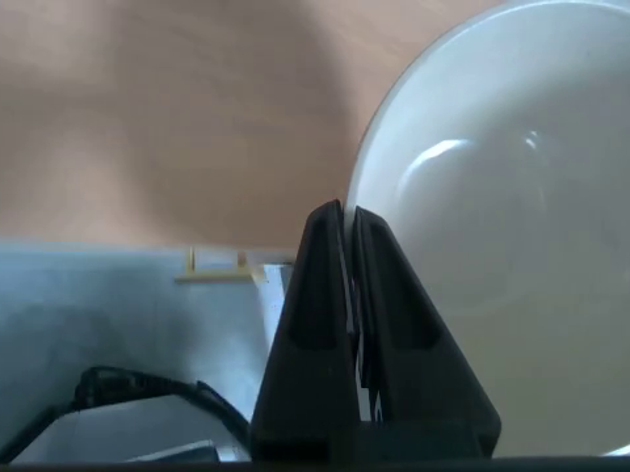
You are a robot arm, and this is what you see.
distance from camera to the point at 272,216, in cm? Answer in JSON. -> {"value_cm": 19.5}
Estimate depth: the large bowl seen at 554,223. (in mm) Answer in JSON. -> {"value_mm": 193}
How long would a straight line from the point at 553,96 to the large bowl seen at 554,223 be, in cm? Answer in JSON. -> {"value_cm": 5.6}
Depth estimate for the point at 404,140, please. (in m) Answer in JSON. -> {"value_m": 0.170}
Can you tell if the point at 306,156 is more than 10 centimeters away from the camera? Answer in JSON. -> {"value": true}
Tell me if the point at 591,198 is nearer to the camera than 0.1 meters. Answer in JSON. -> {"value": false}
